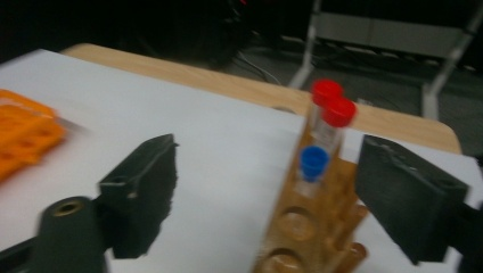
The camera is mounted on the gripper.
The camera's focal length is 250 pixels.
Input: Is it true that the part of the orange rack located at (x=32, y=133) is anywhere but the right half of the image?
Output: Yes.
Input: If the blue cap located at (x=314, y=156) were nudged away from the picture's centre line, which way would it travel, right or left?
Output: Right.
